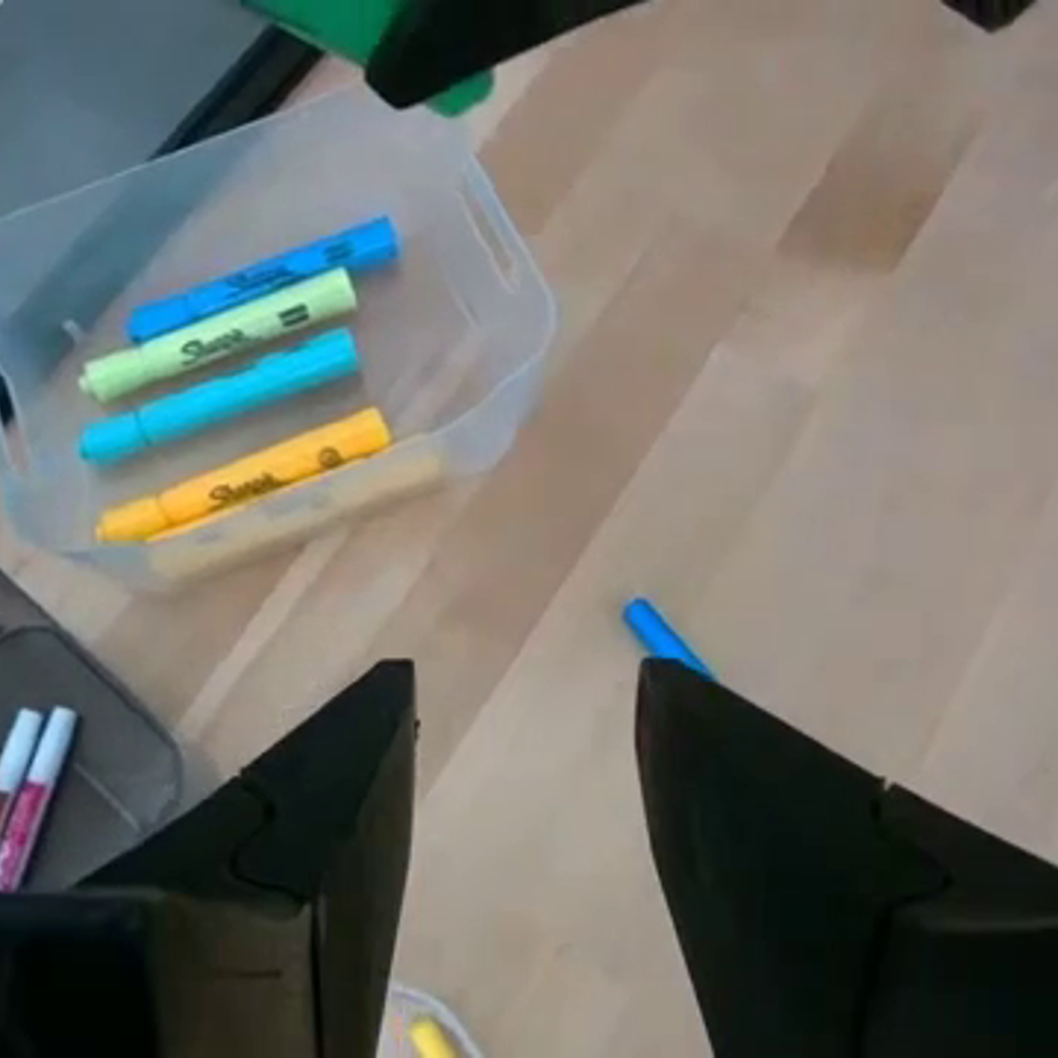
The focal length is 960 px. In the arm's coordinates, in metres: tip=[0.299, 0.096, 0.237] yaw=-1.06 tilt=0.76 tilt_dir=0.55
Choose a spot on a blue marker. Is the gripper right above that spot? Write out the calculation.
Blue marker: pixel (360, 248)
Going straight down, the gripper lands at: (470, 870)
Offset right in the picture ≈ -0.040 m
Offset up in the picture ≈ 0.252 m
Picture right, in the arm's axes = (cos(yaw), sin(yaw)) = (cos(-1.06), sin(-1.06)) = (0.489, -0.872)
Picture up, in the arm's axes = (-sin(yaw), cos(yaw)) = (0.872, 0.489)
Move = offset right × picture right + offset up × picture up = -0.040 × (0.489, -0.872) + 0.252 × (0.872, 0.489) = (0.200, 0.158) m
Target = tip + move = (0.299, 0.096) + (0.200, 0.158) = (0.499, 0.254) m
Distance to move = √(0.200² + 0.158²) = 0.255 m
Lined up (within 0.02 m)? 0.255 ≥ 0.02, so no
